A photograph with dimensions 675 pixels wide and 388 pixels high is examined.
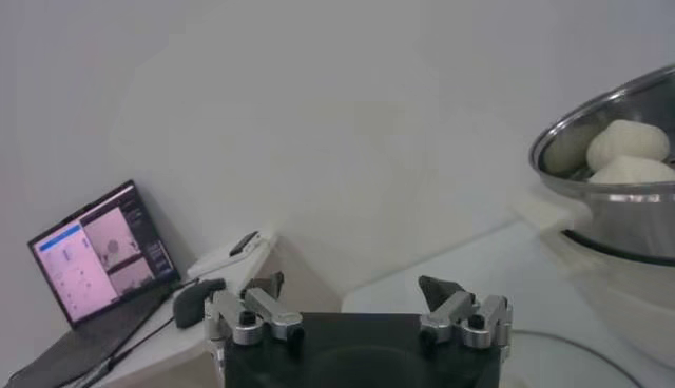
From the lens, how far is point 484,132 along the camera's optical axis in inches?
25.50

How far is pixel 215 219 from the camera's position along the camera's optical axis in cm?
77.3

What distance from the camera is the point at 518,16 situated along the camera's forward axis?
0.580m

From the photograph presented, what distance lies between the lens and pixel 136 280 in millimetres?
794

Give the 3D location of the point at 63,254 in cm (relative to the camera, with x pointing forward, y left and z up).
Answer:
(82.3, 66.0, -14.1)

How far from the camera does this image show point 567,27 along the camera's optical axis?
577 mm

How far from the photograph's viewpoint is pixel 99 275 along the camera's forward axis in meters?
0.814

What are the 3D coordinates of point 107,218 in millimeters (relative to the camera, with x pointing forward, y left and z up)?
(778, 525, -52)

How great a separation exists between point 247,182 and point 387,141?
0.305m

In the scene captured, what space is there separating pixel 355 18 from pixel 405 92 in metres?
0.157

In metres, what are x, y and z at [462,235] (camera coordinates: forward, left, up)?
(0.714, -0.254, -0.082)

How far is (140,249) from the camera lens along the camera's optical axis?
777 mm

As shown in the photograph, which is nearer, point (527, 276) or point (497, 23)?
point (527, 276)

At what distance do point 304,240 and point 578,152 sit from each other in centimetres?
52.4

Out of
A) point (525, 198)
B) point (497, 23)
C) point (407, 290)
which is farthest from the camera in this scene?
point (407, 290)

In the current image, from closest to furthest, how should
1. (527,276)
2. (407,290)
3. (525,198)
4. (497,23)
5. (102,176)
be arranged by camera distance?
(525,198) < (527,276) < (497,23) < (407,290) < (102,176)

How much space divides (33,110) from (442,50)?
2.820 ft

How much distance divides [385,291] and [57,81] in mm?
810

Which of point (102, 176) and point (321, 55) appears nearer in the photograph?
point (321, 55)

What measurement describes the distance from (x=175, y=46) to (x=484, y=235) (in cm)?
71.6

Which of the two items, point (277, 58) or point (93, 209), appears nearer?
point (277, 58)

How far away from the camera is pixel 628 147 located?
0.384 m

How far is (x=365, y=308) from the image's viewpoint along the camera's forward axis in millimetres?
695
